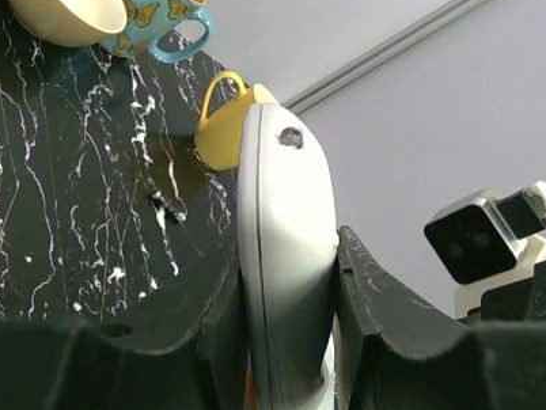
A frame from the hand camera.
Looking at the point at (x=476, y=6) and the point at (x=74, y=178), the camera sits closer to the point at (x=74, y=178).
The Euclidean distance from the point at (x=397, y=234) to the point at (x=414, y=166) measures 119 millimetres.
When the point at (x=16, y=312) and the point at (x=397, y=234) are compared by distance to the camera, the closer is the point at (x=16, y=312).
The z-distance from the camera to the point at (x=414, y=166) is 882 millimetres.
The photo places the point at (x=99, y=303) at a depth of 413 millimetres.
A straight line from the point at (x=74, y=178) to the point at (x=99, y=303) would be 111 millimetres long.
